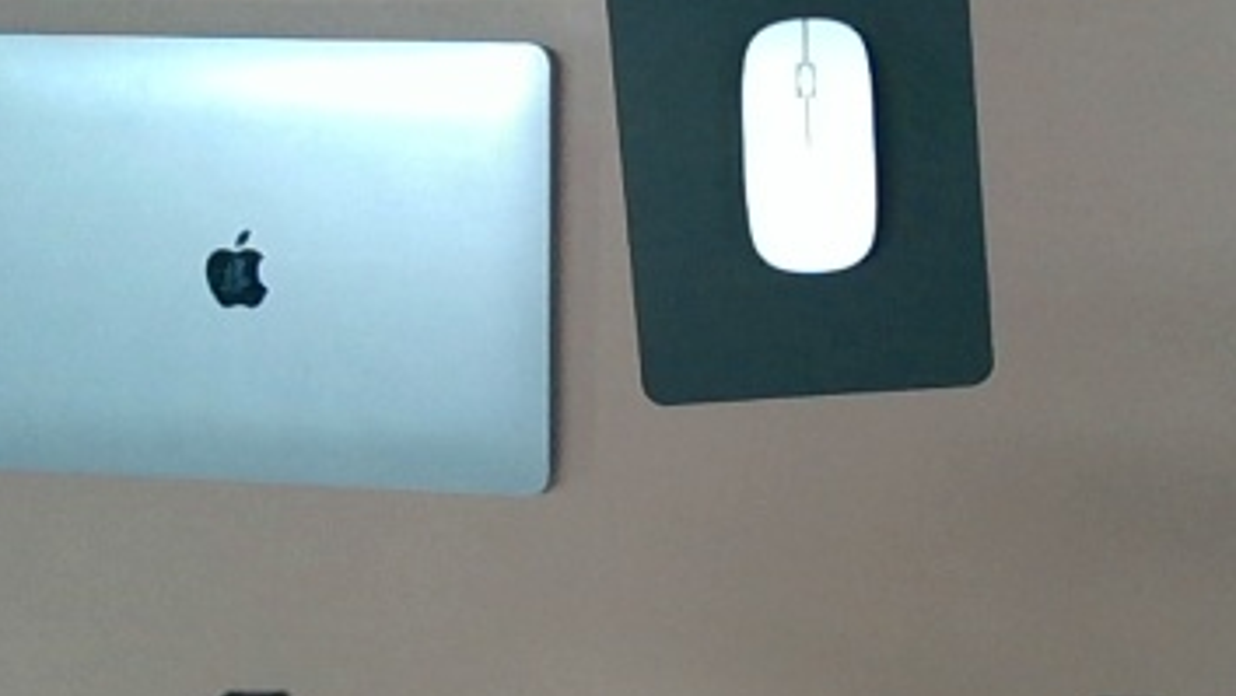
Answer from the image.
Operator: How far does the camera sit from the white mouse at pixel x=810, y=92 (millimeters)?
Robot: Roughly 609 millimeters
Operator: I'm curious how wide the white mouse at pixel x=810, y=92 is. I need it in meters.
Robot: Roughly 0.058 meters
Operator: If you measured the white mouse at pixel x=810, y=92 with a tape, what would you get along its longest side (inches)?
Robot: Roughly 4.5 inches
